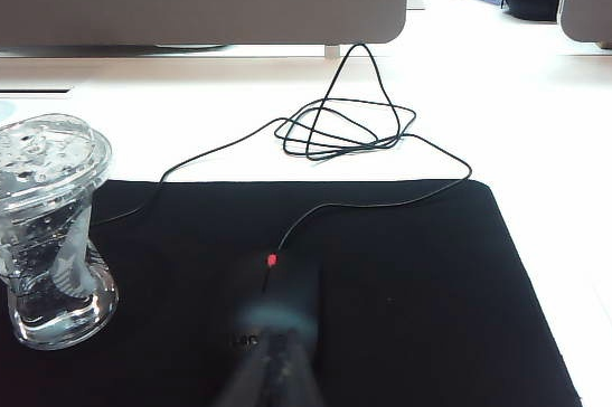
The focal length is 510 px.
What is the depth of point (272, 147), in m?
0.493
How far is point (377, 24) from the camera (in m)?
0.684
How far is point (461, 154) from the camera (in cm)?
46.7
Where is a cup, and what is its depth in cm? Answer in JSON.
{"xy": [36, 170], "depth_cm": 24.7}
